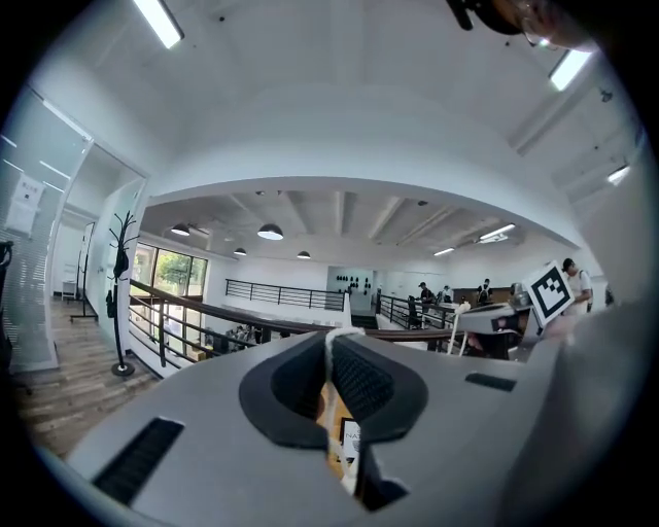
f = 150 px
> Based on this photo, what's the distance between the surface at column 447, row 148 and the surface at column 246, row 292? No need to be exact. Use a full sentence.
Measured point to point, the surface at column 447, row 148 and the surface at column 246, row 292 are 8.5 m apart.
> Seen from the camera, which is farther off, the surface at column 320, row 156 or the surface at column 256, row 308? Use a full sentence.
Comparing the surface at column 256, row 308 and the surface at column 320, row 156, the more distant object is the surface at column 256, row 308.
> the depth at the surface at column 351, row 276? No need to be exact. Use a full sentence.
Looking through the camera, the surface at column 351, row 276 is about 7.8 m away.
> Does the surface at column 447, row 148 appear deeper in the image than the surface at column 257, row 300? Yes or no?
no
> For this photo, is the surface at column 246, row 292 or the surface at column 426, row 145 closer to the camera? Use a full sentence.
In the comparison between the surface at column 246, row 292 and the surface at column 426, row 145, the closer to the camera is the surface at column 426, row 145.
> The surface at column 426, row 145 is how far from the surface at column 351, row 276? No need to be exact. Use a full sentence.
Between the surface at column 351, row 276 and the surface at column 426, row 145, the distance is 6.9 m.
